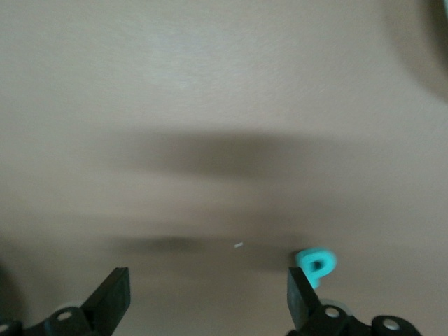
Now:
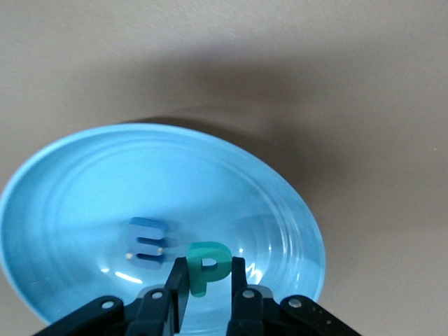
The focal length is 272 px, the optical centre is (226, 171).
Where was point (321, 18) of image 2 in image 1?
[35, 184]
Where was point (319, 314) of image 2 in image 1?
on the gripper
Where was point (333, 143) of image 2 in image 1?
[41, 264]
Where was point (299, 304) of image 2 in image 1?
on the gripper
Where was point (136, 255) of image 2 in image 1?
out of view
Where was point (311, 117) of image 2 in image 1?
[25, 242]
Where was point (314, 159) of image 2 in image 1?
[26, 271]
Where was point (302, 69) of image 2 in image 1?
[20, 209]
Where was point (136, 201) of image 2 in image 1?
out of view
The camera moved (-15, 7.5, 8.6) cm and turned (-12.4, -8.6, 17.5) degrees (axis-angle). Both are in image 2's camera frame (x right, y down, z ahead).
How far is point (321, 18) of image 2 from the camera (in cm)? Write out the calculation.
In image 1: (35, 184)
Lens distortion: small
Without the rotation = (35, 184) rotated by (12.4, 8.6, -17.5) degrees = (94, 173)
Parallax in x = 94 − 321 = -227 px
Pixels from centre = 94 − 226 = -132 px
Depth = (focal length × move right − pixels from centre × move ahead) ÷ parallax = (272 × (-15) − (-132) × 8.6) ÷ (-227) = (-4080 − (-1135.2)) ÷ (-227) = -2944.8 ÷ (-227) = 13.0 cm
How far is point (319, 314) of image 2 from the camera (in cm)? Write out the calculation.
In image 1: it moves with the camera, so can't triangulate
Depth ≈ 10.2 cm
